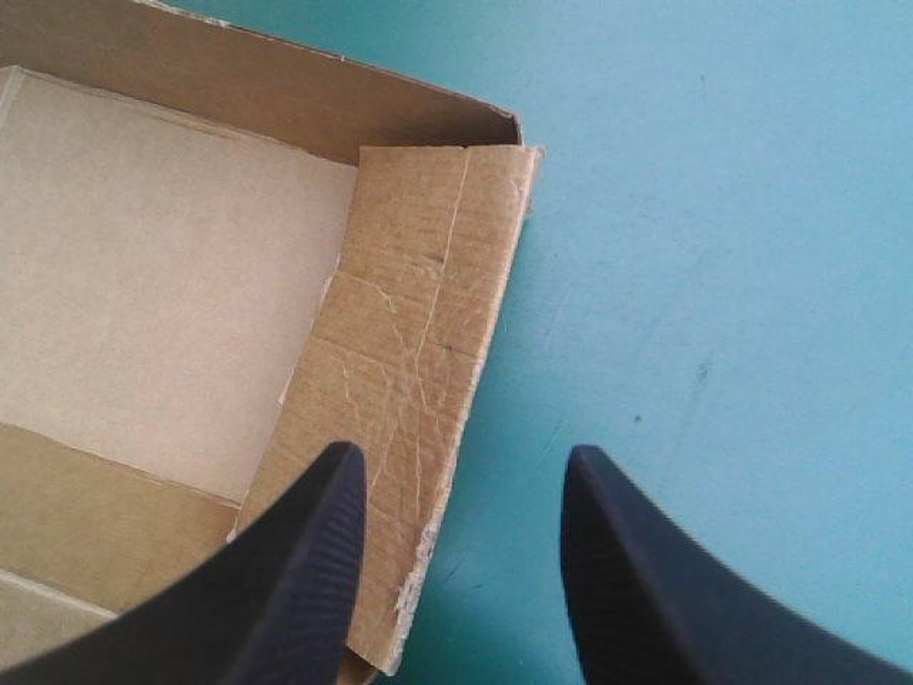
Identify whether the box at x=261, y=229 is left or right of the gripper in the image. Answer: Looks like left.
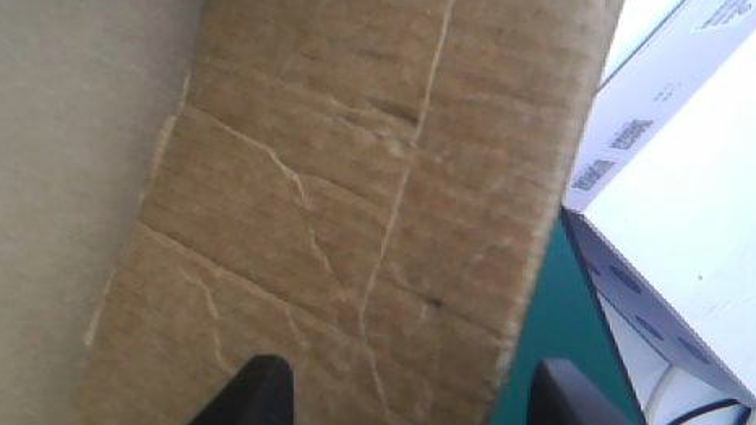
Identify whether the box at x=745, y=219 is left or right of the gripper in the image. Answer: Looks like right.
